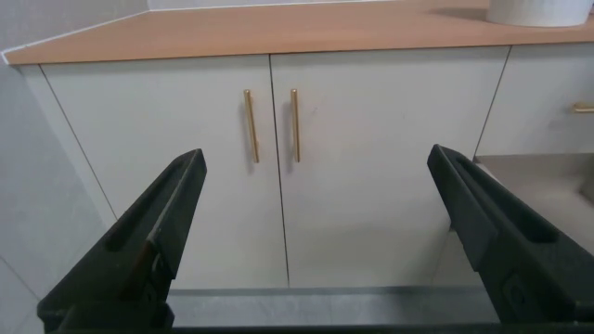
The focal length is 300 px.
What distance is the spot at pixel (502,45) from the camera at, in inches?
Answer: 19.6
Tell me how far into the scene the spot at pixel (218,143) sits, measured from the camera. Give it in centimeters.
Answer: 59.5
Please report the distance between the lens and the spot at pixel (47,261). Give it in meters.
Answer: 0.573
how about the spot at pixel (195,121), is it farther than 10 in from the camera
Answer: Yes
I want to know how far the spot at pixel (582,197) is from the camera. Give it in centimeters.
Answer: 72.7
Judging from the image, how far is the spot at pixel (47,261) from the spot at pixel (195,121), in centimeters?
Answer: 40.0
